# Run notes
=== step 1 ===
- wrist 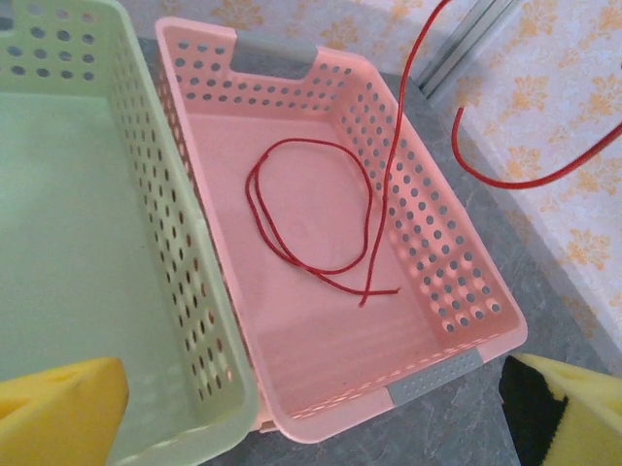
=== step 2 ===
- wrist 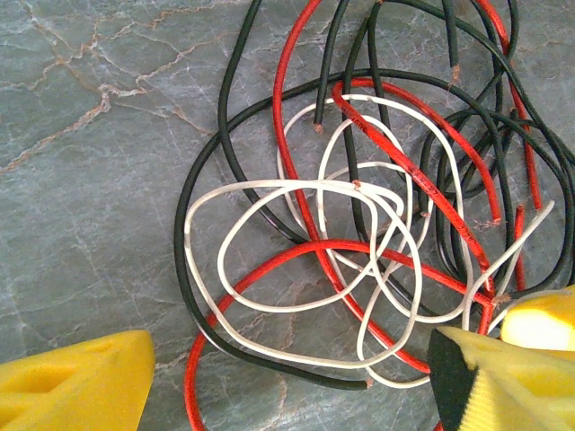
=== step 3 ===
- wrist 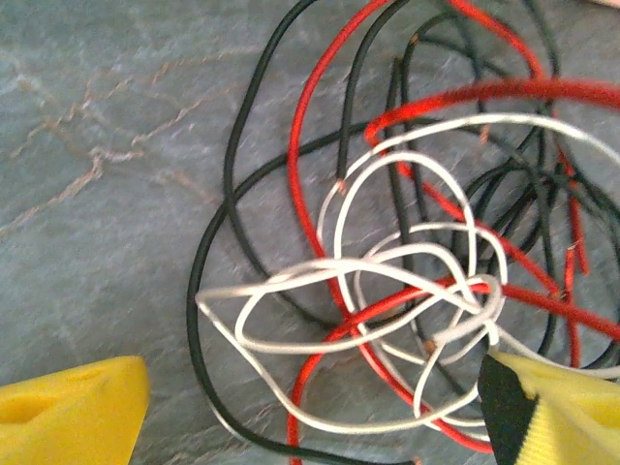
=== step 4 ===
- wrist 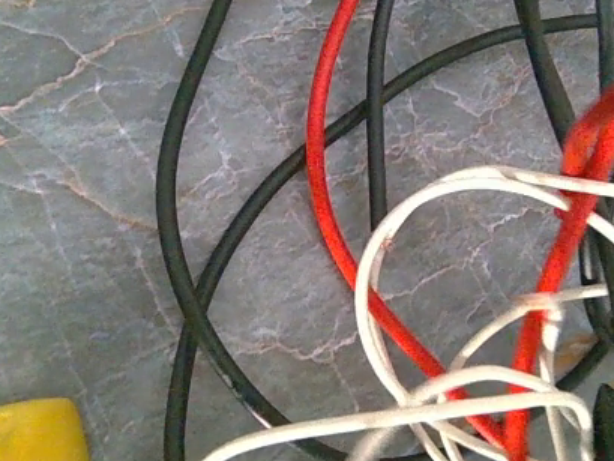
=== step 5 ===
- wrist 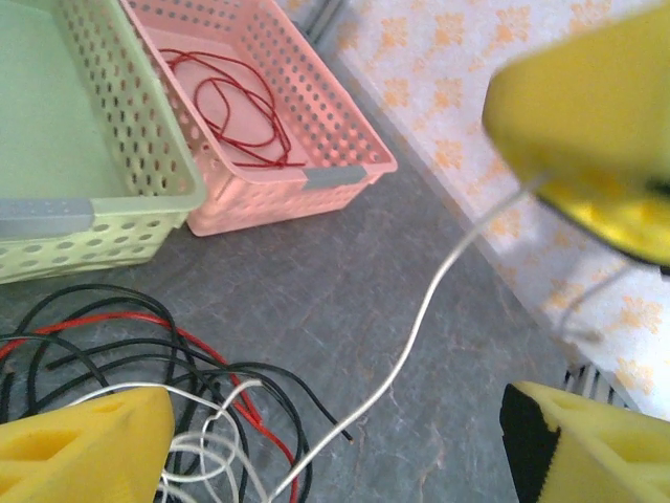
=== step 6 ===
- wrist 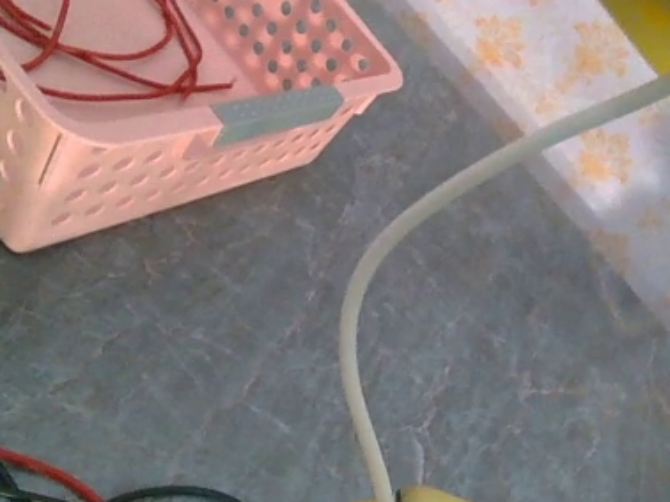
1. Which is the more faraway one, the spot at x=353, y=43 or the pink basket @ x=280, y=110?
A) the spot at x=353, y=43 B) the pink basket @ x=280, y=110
A) the spot at x=353, y=43
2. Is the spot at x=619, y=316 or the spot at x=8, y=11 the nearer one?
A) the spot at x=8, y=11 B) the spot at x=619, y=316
A) the spot at x=8, y=11
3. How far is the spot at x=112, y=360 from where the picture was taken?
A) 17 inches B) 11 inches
B) 11 inches
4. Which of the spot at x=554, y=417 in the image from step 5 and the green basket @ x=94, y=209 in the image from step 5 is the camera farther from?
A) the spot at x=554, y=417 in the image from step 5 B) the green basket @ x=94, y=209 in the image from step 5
B) the green basket @ x=94, y=209 in the image from step 5
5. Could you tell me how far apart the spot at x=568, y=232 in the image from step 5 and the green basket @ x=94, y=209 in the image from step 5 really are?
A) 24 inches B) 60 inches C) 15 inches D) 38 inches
A) 24 inches
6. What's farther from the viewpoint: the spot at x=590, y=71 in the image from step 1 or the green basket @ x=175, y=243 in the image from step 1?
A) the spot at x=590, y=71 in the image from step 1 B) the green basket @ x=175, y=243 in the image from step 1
A) the spot at x=590, y=71 in the image from step 1
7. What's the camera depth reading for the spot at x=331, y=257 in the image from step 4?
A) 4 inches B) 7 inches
A) 4 inches
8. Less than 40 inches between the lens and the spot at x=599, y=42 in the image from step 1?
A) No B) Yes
B) Yes
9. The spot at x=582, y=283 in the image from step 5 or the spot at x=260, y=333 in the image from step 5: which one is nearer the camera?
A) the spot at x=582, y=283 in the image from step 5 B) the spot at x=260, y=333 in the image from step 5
B) the spot at x=260, y=333 in the image from step 5
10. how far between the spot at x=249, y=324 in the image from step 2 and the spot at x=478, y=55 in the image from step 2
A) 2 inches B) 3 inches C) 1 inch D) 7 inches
D) 7 inches
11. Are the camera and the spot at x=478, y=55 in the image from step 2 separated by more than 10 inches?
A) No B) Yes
A) No
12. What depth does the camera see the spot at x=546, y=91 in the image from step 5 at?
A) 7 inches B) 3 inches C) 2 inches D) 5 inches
B) 3 inches
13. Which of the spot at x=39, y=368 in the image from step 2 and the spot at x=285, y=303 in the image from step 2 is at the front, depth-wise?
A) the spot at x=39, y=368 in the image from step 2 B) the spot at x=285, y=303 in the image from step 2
A) the spot at x=39, y=368 in the image from step 2
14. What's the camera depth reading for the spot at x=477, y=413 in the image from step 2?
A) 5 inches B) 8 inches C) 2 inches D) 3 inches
D) 3 inches
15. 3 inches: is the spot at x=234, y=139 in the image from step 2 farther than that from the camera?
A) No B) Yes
B) Yes
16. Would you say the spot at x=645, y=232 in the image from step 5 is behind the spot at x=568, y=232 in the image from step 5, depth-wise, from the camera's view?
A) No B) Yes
A) No
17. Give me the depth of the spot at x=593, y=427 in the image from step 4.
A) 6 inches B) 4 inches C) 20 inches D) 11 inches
B) 4 inches
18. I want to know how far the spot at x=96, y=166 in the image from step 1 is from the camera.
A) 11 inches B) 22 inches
A) 11 inches
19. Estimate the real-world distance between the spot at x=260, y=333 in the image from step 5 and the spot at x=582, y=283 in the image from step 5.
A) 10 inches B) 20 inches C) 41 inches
B) 20 inches
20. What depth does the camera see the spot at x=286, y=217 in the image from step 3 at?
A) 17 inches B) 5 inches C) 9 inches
B) 5 inches
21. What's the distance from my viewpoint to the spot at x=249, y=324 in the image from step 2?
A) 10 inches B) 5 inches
B) 5 inches
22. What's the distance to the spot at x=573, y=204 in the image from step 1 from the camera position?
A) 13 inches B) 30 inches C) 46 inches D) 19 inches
D) 19 inches
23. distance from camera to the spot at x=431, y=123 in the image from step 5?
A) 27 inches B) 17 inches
A) 27 inches
